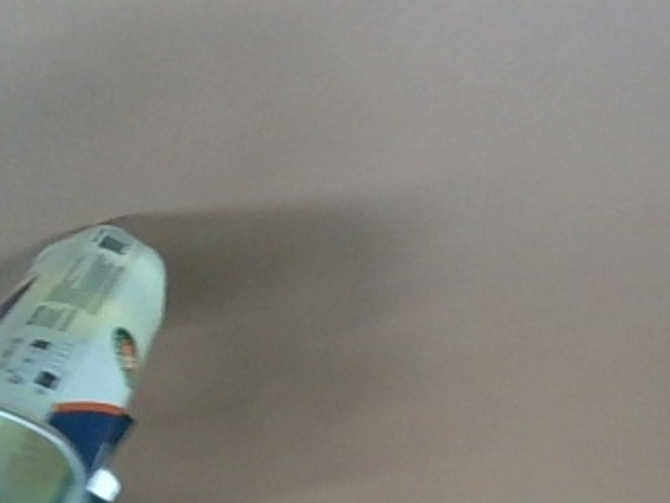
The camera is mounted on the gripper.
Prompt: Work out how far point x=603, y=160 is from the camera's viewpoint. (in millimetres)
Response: 480

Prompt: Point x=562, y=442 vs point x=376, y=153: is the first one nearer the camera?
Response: no

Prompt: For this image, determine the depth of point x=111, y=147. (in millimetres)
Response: 475

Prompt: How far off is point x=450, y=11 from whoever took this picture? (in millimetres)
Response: 449

